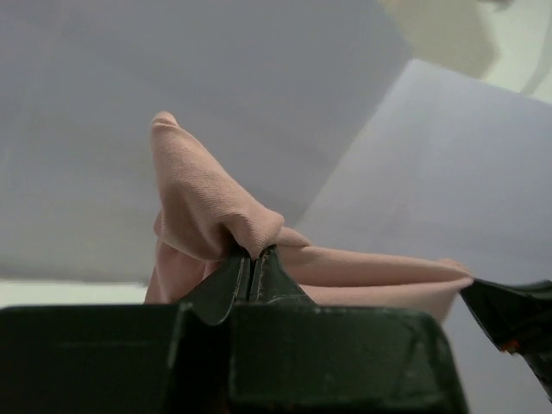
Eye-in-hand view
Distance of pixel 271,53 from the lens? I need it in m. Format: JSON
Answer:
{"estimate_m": 0.751}
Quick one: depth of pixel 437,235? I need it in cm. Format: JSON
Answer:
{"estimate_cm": 92.7}
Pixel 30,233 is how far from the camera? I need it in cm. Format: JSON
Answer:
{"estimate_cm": 70.7}
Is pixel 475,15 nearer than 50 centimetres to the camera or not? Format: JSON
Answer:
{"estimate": false}
